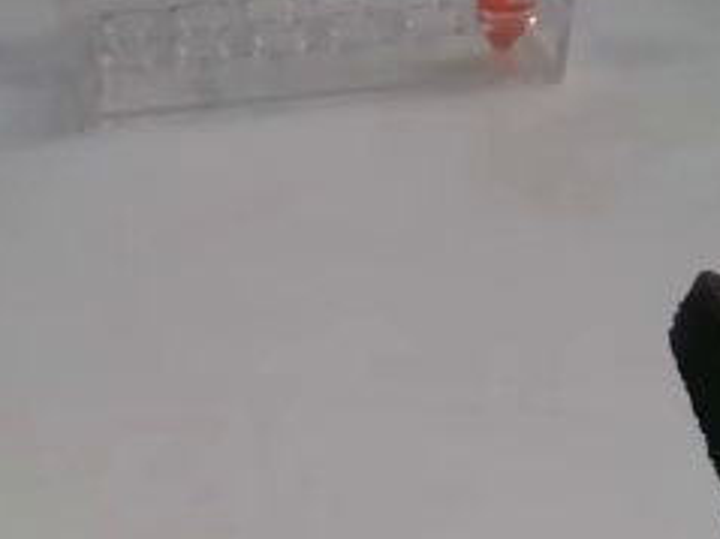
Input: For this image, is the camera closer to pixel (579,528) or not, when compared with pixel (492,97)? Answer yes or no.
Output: Yes
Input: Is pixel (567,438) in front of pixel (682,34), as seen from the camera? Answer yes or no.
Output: Yes
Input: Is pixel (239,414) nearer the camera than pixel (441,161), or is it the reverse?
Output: Pixel (239,414)
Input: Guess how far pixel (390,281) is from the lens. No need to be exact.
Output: Around 14 inches
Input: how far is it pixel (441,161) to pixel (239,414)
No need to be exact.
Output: Around 7 inches
